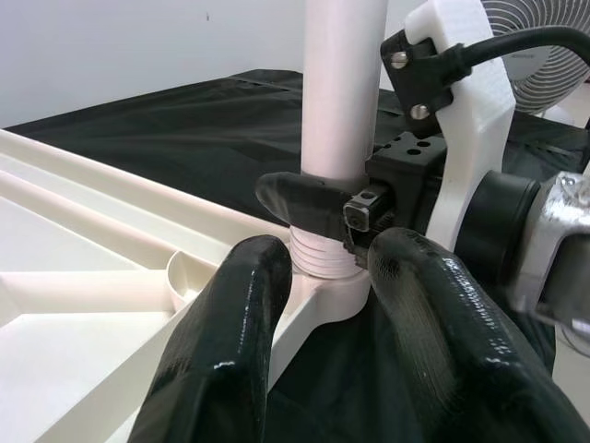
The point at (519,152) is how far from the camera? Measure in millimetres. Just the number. 550
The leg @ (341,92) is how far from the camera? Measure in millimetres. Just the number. 170
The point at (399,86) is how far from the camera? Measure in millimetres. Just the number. 129
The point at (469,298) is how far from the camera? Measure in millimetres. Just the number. 63
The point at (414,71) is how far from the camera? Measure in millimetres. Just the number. 122
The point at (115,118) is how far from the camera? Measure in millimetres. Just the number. 563
